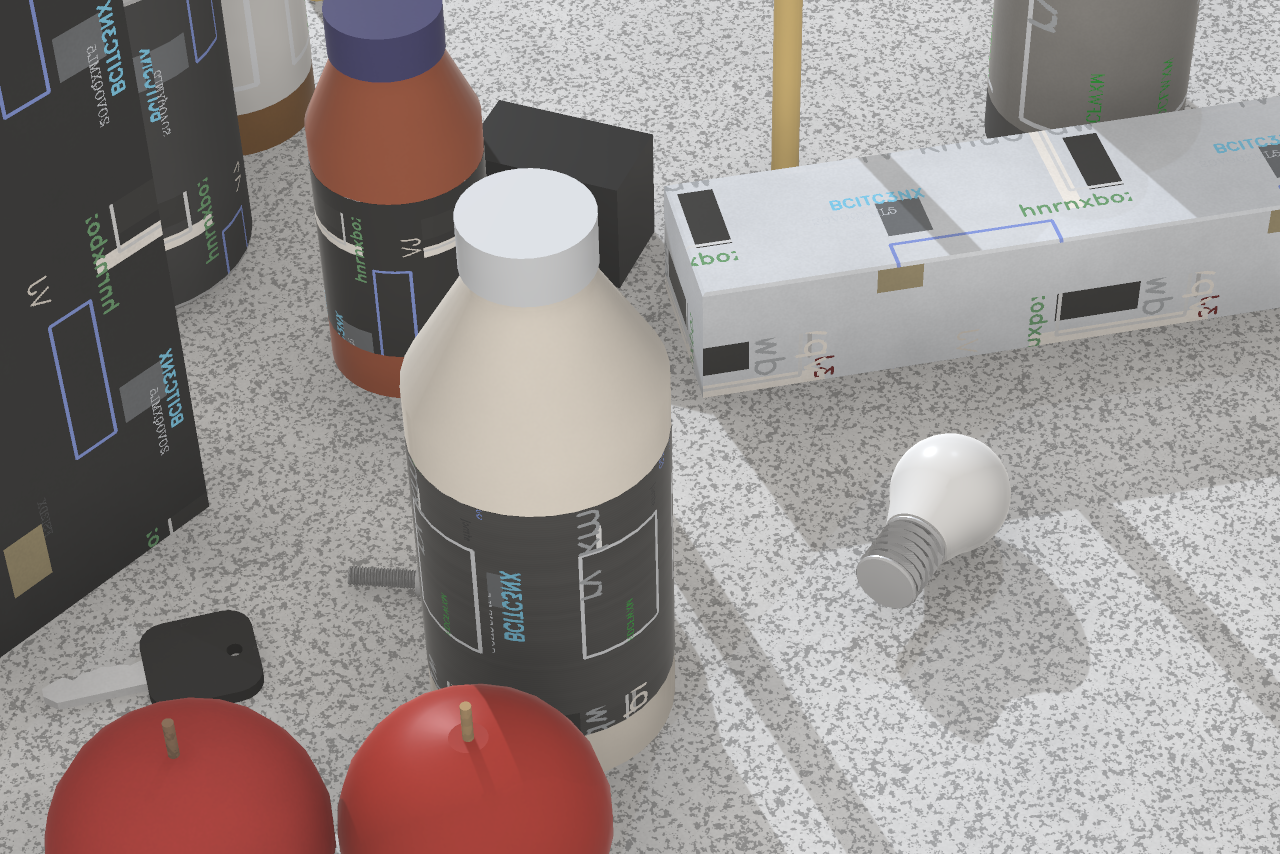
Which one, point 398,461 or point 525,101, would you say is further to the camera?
point 525,101

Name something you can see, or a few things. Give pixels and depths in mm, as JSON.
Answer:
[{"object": "bulb", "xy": [934, 515], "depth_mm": 698}, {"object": "key", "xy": [176, 665], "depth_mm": 694}]

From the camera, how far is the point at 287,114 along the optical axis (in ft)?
2.781

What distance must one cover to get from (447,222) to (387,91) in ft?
0.135

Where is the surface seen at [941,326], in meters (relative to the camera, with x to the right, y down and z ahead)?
(0.081, -0.027, 0.765)

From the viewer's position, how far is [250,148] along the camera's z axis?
33.34 inches

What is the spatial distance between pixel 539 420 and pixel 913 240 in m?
0.189

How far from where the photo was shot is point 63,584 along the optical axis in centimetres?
70.6

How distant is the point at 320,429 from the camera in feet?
2.492

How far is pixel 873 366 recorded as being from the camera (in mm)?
770

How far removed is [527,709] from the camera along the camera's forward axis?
2.023 ft

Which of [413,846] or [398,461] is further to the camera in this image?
[398,461]

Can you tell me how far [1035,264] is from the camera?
757 millimetres

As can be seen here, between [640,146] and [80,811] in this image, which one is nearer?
[80,811]

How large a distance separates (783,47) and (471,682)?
0.777 feet

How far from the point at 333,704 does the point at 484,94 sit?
24.8cm

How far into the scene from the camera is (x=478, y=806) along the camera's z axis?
59.7cm

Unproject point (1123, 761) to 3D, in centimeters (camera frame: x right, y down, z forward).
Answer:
(11.4, 7.9, 67.1)
